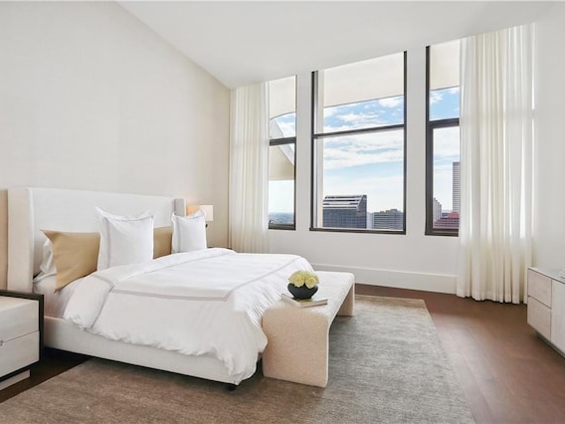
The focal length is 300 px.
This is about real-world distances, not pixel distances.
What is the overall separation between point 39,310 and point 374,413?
6.87 ft

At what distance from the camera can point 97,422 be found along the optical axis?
1.49 meters

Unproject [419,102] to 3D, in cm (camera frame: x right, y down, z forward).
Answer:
(182, -146, 399)

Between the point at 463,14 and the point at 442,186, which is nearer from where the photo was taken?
the point at 463,14

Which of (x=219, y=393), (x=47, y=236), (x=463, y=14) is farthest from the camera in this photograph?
(x=463, y=14)

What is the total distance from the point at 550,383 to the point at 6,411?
2983 millimetres

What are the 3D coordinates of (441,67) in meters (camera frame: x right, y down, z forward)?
(2.12, -1.93, 3.99)

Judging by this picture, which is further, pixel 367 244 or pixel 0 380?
pixel 367 244

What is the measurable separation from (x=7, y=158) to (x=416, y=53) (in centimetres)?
448

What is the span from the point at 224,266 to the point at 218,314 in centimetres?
90

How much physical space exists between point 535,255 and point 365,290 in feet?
6.33

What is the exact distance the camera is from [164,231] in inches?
124

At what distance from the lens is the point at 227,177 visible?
205 inches

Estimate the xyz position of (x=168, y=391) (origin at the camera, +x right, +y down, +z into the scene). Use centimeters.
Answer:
(-64, 101, 174)

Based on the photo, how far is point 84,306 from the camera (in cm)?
199

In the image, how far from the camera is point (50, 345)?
2173mm

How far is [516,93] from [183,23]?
3.88 meters

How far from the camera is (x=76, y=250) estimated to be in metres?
2.30

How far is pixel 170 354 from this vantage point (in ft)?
6.01

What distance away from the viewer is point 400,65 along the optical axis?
167 inches

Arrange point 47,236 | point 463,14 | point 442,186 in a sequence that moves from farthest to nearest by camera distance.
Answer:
1. point 442,186
2. point 463,14
3. point 47,236

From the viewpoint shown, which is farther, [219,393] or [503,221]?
[503,221]

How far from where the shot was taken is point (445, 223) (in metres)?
3.94
